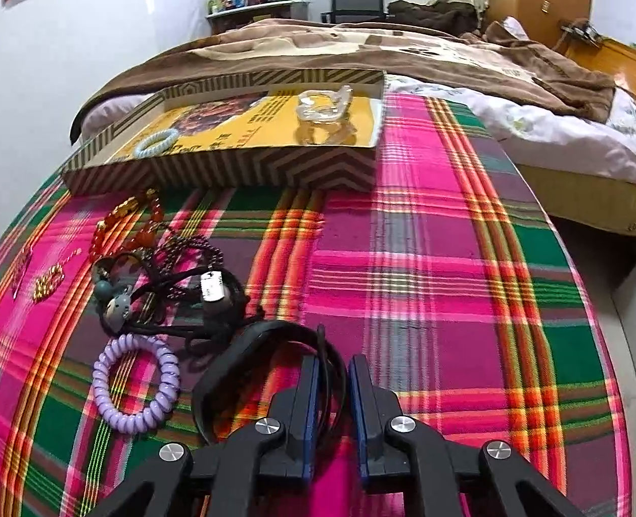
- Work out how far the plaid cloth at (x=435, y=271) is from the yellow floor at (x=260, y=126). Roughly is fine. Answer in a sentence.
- That's roughly 23 centimetres.
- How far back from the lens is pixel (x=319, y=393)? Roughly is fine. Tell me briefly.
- Approximately 10 centimetres.
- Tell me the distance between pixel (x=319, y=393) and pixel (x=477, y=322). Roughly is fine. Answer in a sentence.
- It's about 9 centimetres.
